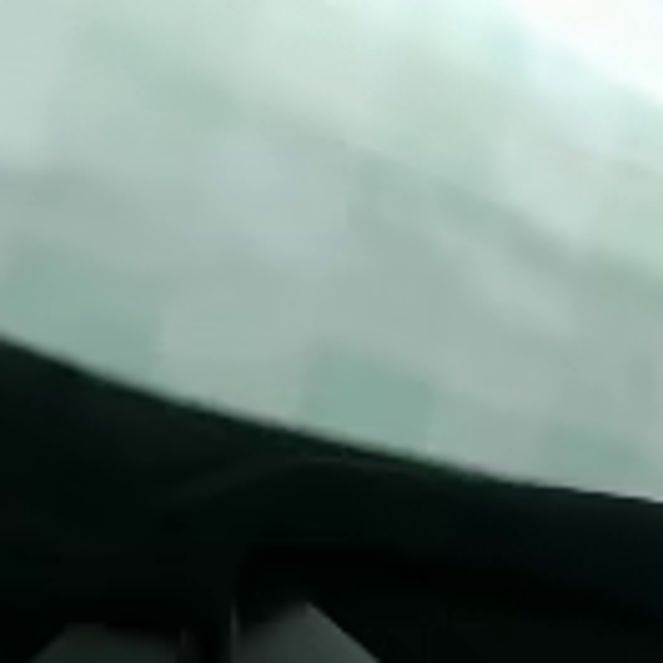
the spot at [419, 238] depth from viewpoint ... 312 mm.
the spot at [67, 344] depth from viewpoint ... 257 mm.
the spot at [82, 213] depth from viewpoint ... 259 mm.
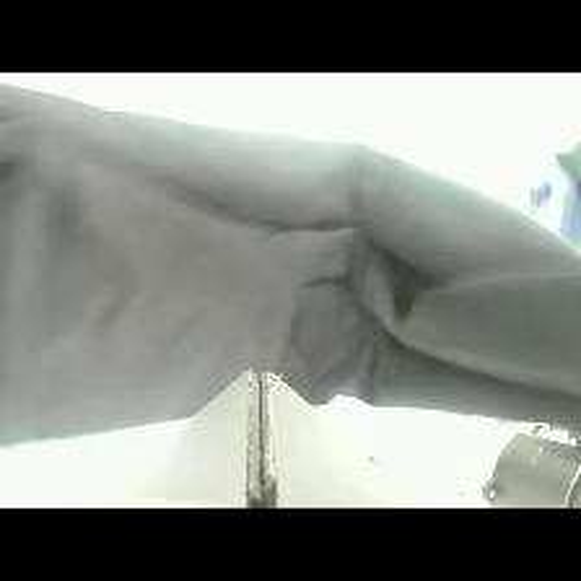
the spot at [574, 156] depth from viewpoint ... 613 mm.
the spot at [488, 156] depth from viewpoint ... 528 mm.
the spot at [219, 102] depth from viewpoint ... 349 mm.
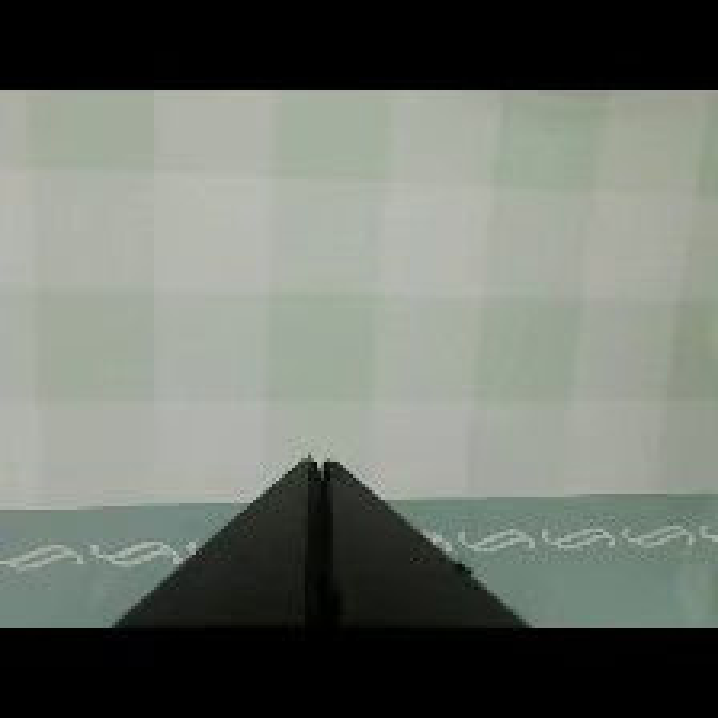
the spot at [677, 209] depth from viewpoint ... 288 mm.
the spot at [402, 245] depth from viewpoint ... 275 mm.
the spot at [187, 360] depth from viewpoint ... 273 mm.
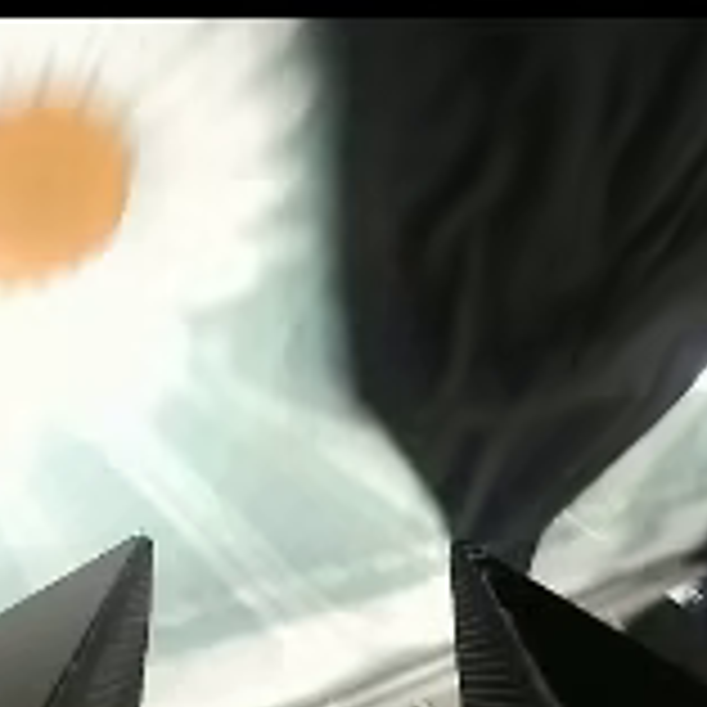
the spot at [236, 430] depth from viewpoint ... 255 mm.
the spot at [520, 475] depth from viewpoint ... 406 mm.
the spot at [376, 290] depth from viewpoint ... 263 mm.
